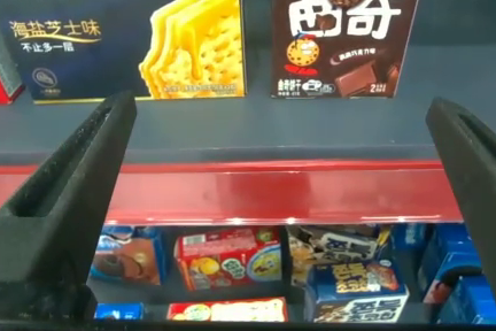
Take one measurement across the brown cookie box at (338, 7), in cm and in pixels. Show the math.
True size ≈ 8.7 cm
Edges: (273, 7), (415, 7)
Size in the image = 415 − 273 = 142 px
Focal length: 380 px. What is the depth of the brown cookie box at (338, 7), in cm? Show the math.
Distance = focal length × true size ÷ size in the image = 380 × 8.7 ÷ 142 = 23.3 cm
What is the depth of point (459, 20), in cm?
37.9
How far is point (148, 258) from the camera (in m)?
0.58
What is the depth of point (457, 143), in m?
0.10
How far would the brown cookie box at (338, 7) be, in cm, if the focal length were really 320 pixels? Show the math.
Distance = focal length × true size ÷ size in the image = 320 × 8.7 ÷ 142 = 19.6 cm
